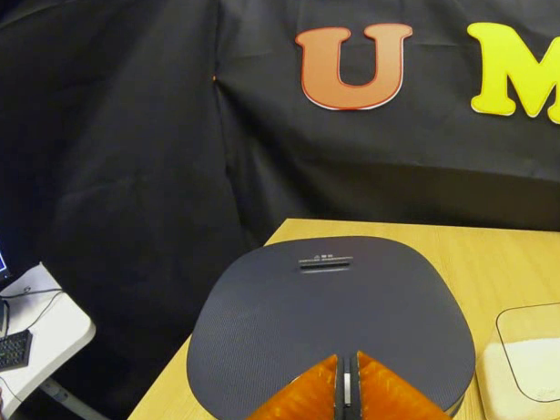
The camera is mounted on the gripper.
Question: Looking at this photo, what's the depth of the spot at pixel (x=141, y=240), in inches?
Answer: 33.0

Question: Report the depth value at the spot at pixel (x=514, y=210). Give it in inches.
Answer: 22.1

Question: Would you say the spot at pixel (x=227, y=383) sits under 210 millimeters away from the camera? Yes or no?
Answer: Yes

